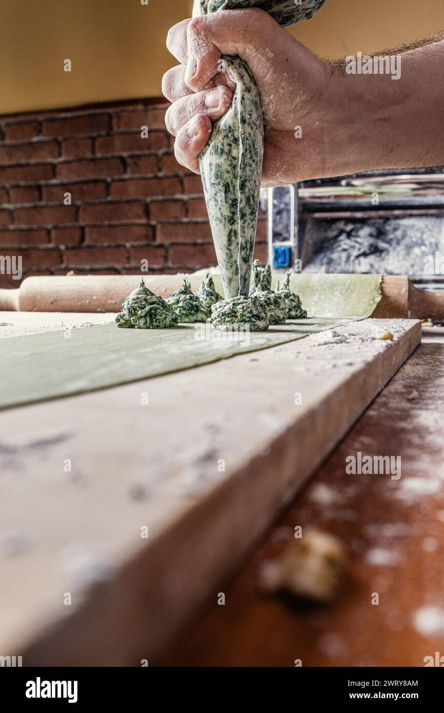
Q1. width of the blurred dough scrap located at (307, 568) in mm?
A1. 21 millimeters

